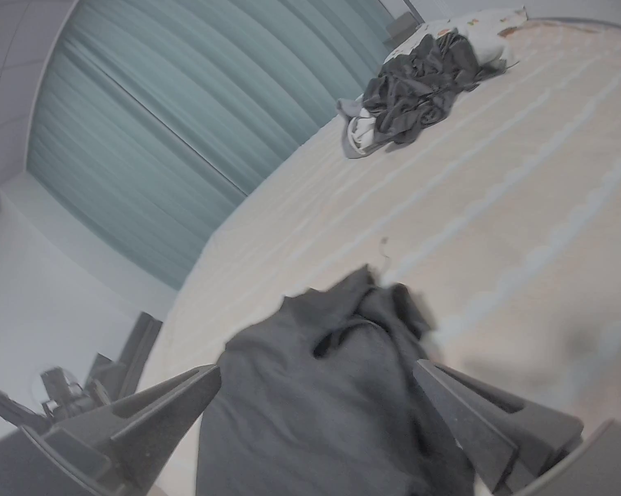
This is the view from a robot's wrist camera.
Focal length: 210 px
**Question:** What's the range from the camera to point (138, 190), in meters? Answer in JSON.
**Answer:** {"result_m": 1.581}

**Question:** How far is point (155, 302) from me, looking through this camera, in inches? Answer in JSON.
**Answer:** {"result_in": 81.9}

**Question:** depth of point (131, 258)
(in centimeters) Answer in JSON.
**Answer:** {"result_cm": 201.5}

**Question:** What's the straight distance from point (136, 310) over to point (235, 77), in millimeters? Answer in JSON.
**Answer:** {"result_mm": 2410}

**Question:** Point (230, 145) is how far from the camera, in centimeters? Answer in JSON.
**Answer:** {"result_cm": 144.6}

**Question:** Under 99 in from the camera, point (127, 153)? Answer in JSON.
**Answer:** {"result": true}

